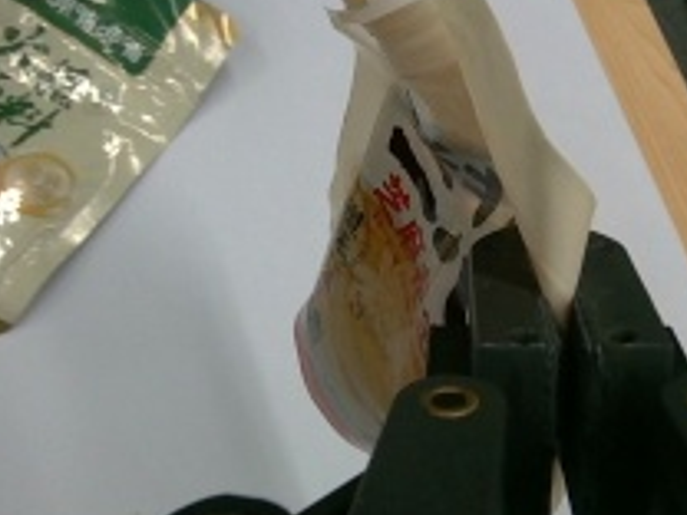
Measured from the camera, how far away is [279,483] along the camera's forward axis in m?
0.324

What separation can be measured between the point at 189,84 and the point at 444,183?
275 millimetres

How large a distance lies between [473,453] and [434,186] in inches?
2.30

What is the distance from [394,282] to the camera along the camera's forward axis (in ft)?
0.459

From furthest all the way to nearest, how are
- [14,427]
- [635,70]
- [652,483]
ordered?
[635,70], [14,427], [652,483]

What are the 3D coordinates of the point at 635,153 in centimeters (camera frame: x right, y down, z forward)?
(18.5, -6.6, 43.1)

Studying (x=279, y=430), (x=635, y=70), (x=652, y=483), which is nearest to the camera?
(x=652, y=483)

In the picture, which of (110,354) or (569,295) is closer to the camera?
(569,295)

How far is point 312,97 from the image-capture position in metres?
0.386

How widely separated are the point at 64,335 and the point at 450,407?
283 mm

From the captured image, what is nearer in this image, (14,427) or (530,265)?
(530,265)

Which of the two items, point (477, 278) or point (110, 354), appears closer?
point (477, 278)

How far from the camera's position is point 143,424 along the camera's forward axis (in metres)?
0.320

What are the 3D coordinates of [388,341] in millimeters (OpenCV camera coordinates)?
(10, 18, 154)

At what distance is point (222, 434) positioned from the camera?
0.326 m

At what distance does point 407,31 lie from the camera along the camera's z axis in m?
0.090

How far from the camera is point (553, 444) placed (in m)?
0.076

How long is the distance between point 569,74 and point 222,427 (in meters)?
0.293

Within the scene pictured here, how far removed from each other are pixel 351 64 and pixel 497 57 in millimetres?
323

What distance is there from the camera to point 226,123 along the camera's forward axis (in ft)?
1.215

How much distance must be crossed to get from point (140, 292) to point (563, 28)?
0.303 m

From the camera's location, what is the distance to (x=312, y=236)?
1.189 feet

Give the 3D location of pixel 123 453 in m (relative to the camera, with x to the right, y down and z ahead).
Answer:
(-0.087, 0.080, 0.315)
